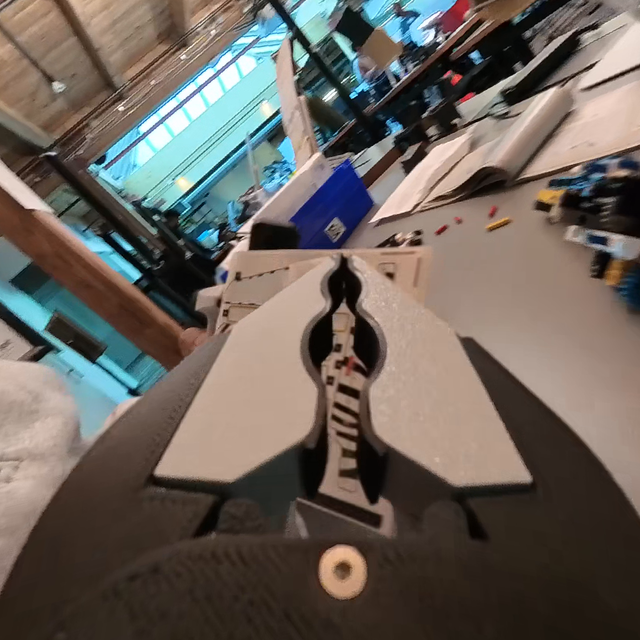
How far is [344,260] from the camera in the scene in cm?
12.5

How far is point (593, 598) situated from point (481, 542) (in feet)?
0.047

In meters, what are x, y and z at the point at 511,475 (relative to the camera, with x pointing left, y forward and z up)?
(-0.031, 0.065, -0.025)

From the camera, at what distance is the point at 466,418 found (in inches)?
2.92

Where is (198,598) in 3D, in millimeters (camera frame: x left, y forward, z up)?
(14, 51, -32)

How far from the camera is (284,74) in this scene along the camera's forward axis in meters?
1.465

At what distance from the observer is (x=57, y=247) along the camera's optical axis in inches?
74.28

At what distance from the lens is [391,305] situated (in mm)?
103

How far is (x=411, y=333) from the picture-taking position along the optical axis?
0.310 ft

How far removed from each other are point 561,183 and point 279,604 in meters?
0.311

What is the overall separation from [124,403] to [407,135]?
2.468 feet

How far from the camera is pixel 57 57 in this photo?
4.480 meters

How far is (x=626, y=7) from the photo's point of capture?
1.322 ft

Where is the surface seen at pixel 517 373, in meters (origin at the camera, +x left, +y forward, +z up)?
(-0.111, 0.217, -0.028)

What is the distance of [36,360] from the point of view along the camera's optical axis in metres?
0.804
